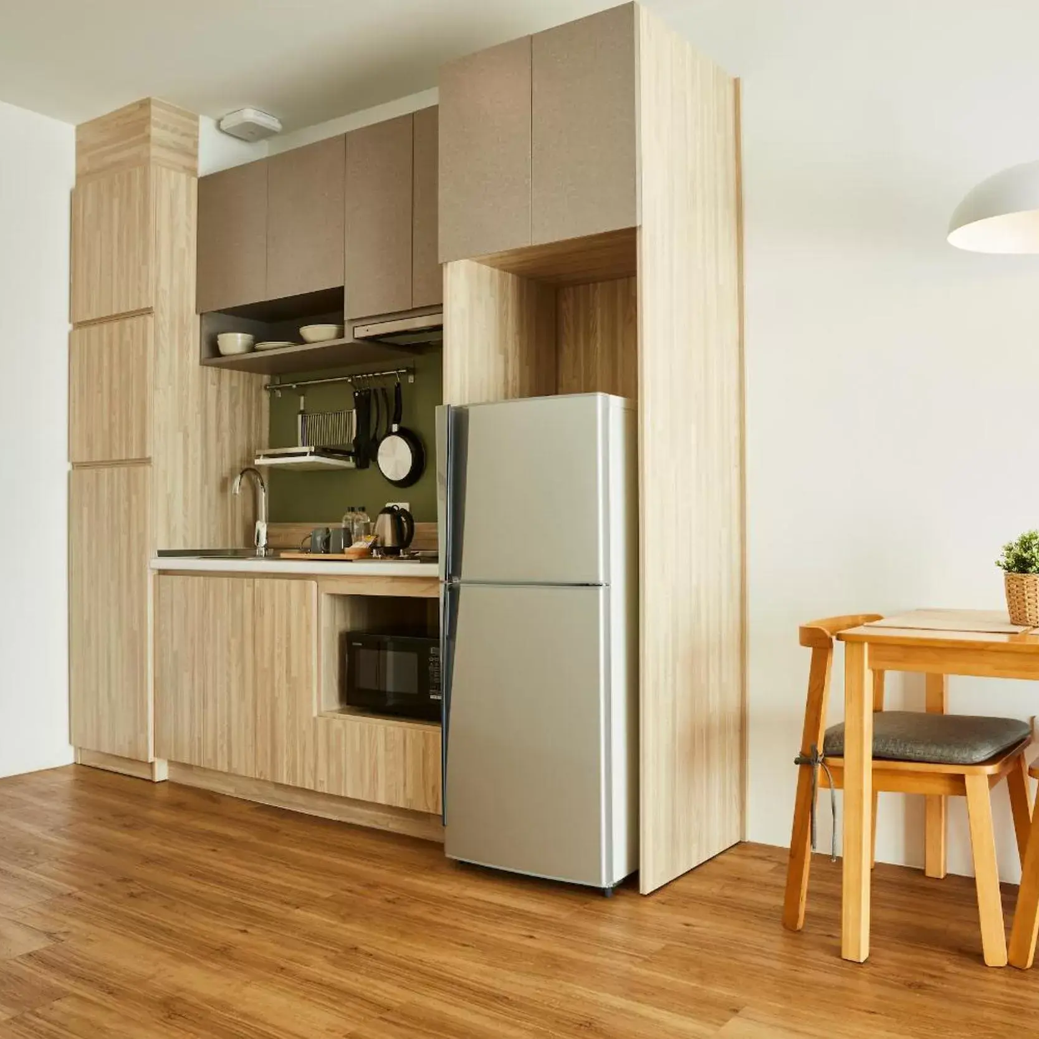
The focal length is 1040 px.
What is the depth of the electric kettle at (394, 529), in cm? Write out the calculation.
Edge pixels: (394, 503), (394, 556)
Actual size: about 20.5 cm
Apparent size = 556 - 503 = 53 px
Depth = focal length * actual size / apparent size = 1040 * 20.5 / 53 = 402.3 cm
